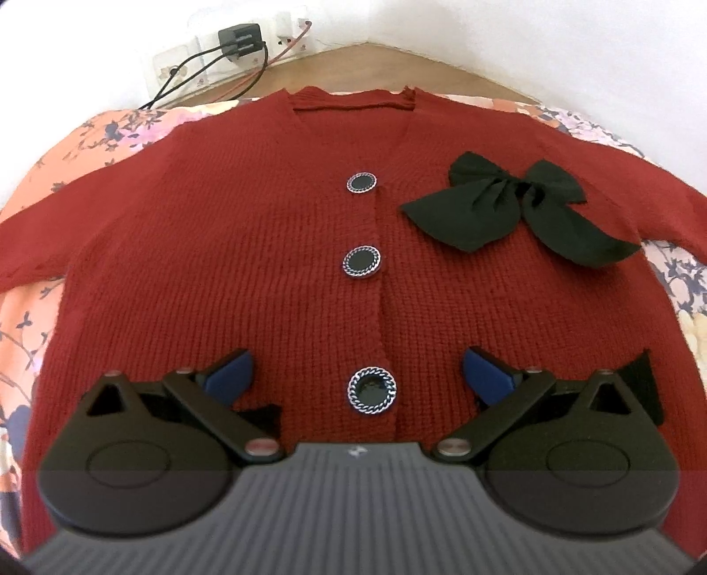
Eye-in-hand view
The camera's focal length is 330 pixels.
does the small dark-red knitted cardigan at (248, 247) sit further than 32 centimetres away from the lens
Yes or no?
No.
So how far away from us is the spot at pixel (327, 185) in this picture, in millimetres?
222
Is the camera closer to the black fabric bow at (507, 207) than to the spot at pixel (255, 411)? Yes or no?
No.
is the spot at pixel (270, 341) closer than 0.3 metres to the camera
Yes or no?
Yes.
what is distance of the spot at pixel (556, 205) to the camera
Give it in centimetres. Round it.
20
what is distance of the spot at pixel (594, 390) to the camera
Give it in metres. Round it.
0.07
